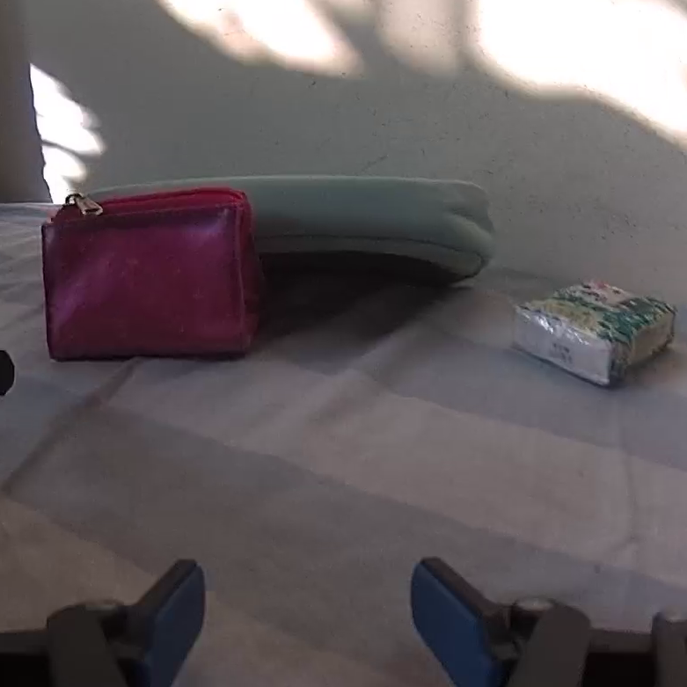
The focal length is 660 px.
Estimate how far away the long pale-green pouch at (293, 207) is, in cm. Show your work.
Physical span ~ 3.8 cm
Edges: (290, 256), (296, 175)
Apparent span = sqrt((296 - 290)**2 + (256 - 175)**2) = 81 px
Distance from the camera = focal length * physical span / apparent span = 660 * 3.8 / 81 = 31.0 cm
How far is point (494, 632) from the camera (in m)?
0.096
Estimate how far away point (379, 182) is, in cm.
28.7
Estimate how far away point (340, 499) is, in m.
0.211
